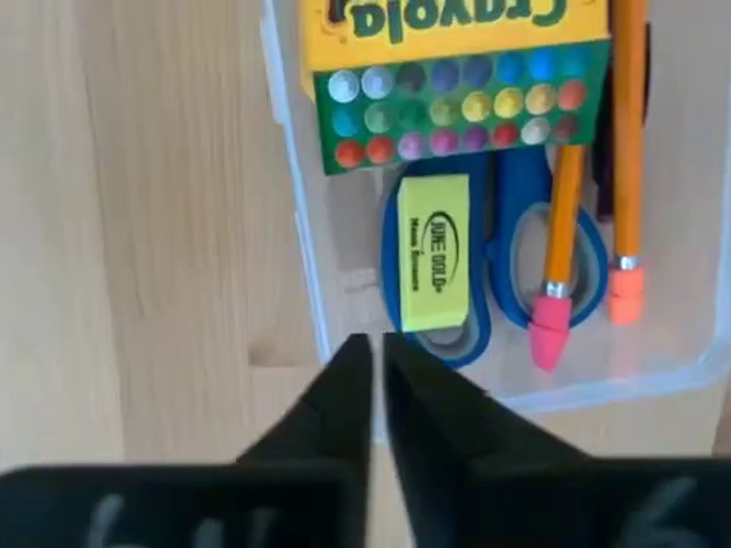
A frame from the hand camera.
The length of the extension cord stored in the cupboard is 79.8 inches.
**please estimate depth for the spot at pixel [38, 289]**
0.158 metres

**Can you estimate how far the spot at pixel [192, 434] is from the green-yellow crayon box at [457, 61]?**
0.154 metres

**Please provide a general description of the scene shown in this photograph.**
A clear plastic container holding school supplies rests on a light wooden surface. Inside it are a box of crayons, blue-handled scissors, an eraser and pencils fitted with eraser caps. Dark gripper fingers are visible at the bottom edge of the view.

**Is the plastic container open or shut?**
It is open.

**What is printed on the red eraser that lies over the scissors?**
The eraser is yellow-green, not red; it reads "June Gold".

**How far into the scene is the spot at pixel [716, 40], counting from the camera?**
0.163 metres

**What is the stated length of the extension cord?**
79.8 inches

